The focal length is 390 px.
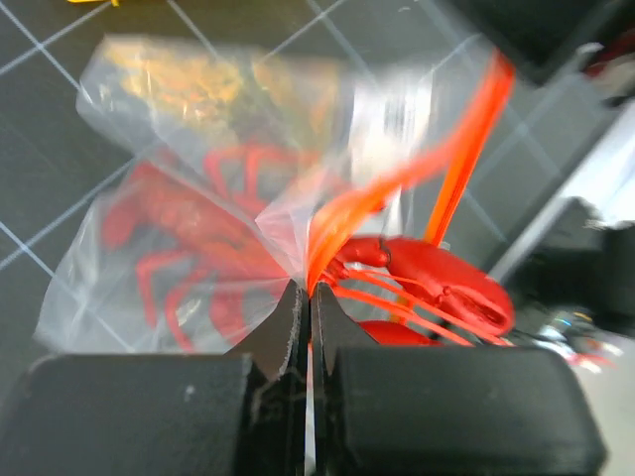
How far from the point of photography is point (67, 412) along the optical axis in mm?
31

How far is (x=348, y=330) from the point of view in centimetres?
9.3

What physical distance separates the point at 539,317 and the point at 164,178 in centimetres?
38.7

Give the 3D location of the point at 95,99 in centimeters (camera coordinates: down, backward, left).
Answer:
(-11.0, -30.3, 17.5)

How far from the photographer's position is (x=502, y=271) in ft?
1.31

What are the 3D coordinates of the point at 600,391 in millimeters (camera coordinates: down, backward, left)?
(173, -440, -322)

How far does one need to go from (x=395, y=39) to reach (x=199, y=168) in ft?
0.76

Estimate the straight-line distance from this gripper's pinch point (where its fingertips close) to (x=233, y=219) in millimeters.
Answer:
181

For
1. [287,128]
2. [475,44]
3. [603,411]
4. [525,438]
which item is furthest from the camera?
[603,411]

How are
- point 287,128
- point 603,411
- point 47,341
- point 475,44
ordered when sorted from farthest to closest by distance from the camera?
point 603,411 > point 475,44 > point 287,128 > point 47,341

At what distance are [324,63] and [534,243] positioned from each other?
283mm

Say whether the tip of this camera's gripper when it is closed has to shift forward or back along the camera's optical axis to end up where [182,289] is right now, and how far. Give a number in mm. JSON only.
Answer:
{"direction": "forward", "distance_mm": 155}

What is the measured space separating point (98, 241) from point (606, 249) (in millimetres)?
401

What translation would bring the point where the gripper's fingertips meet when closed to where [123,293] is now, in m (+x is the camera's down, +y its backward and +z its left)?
(0.022, -0.144, 0.144)

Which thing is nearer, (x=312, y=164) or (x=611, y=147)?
(x=312, y=164)

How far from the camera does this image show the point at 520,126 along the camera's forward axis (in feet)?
1.38

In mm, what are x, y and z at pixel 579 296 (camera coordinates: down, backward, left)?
(49, -336, -228)

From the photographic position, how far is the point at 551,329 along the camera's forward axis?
408mm

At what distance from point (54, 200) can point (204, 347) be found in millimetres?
160

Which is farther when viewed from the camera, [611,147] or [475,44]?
[611,147]

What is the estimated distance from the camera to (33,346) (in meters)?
0.28

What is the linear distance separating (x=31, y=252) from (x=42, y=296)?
0.03 m

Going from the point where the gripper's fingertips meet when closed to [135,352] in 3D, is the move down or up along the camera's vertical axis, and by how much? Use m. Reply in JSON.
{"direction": "down", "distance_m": 0.068}

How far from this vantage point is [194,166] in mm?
313

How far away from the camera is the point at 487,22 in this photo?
119mm

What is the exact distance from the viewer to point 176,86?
0.32m

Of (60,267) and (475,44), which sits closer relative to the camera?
(60,267)
